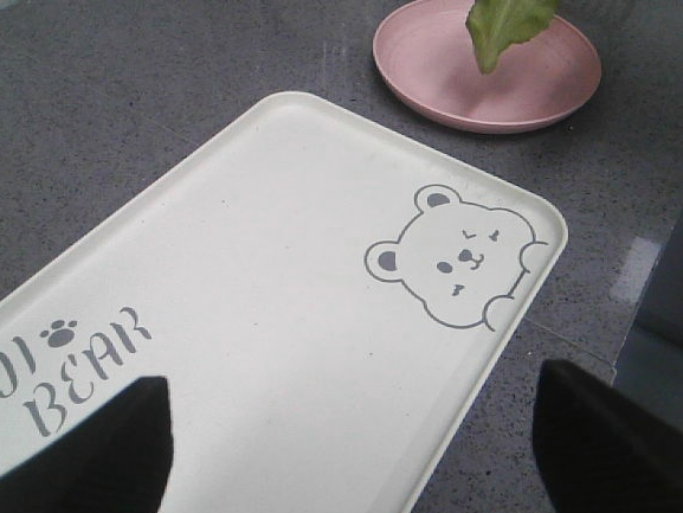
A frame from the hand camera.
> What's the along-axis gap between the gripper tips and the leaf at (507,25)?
Estimated 0.351 metres.
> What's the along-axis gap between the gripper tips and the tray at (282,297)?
Estimated 0.242 metres.
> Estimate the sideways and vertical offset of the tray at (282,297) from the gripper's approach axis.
It's 0.040 metres left and 0.090 metres down.
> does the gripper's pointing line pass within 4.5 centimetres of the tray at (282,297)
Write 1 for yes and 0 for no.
0
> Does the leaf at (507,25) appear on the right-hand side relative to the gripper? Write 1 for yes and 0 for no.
1
